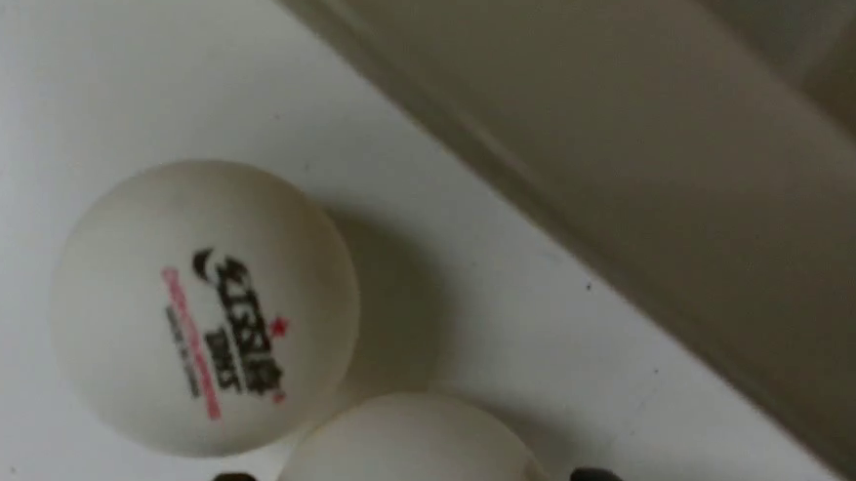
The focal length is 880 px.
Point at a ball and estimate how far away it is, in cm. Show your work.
Location: (204, 287)
Endpoints: (50, 308), (358, 308)
Size in pixels = 358 − 50 = 308 px
Actual size ≈ 3.8 cm
Distance from the camera = focal length × actual size ÷ size in pixels = 880 × 3.8 ÷ 308 = 10.9 cm
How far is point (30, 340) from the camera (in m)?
0.14
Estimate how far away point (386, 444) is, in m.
0.11
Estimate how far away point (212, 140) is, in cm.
14.0
